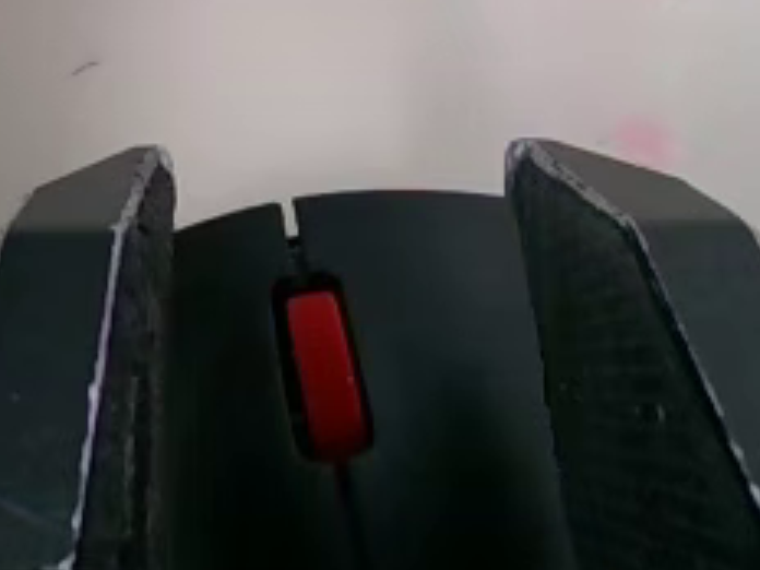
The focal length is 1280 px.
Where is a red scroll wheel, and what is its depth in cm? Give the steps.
Location: (312, 365)
Edges: (308, 291), (343, 464)
Span in pixels = √((343 − 308)² + (464 − 291)²) = 177 px
True span ≈ 1.4 cm
Distance from the camera = focal length × true span / span in pixels = 1280 × 1.4 / 177 = 10.1 cm
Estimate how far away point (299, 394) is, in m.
0.10
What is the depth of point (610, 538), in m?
0.08
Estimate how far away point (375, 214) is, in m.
0.11
